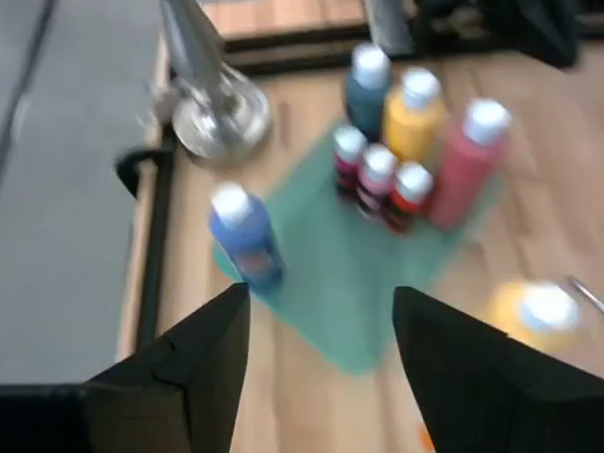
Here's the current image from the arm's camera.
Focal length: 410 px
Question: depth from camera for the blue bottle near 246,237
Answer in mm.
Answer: Approximately 329 millimetres.

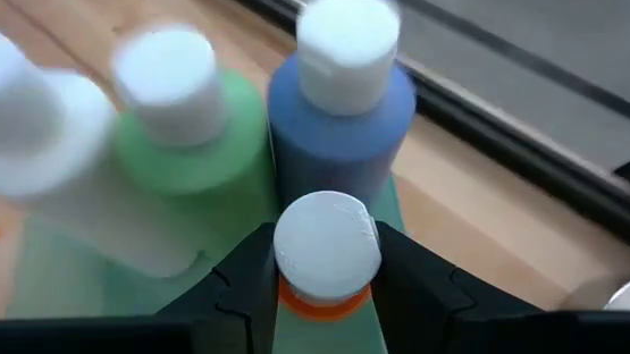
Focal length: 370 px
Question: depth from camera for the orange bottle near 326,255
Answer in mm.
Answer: Approximately 89 millimetres.

